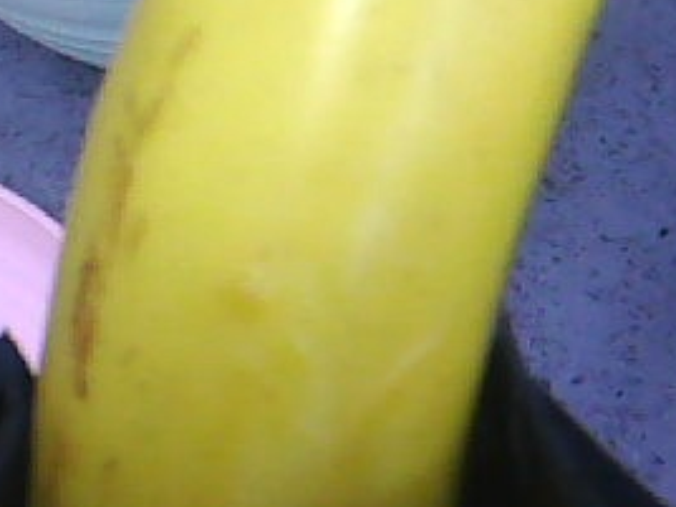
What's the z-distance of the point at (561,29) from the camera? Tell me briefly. 9.5 centimeters from the camera.
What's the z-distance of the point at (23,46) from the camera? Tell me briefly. 37.9 centimeters from the camera.
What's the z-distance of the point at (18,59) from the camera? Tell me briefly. 37.7 centimeters from the camera.
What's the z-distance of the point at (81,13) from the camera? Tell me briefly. 26.4 centimeters from the camera.
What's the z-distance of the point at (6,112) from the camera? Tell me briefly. 36.9 centimeters from the camera.
